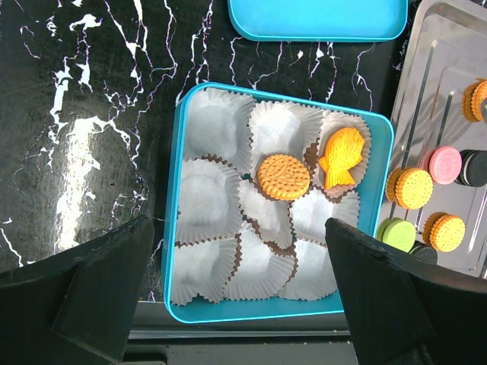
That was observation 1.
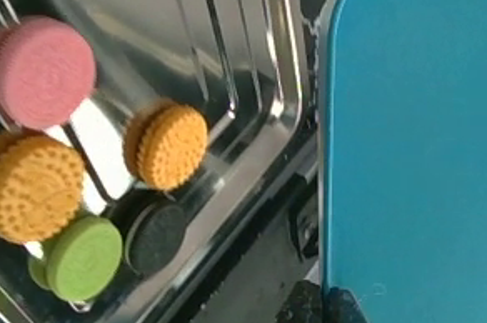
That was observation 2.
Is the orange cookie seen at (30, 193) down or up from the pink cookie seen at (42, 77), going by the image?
down
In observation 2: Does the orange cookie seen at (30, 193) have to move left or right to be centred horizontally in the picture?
right
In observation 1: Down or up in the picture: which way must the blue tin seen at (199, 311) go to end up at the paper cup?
up
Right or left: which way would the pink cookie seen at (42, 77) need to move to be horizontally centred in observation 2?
right
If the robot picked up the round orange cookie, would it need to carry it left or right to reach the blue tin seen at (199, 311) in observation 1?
left
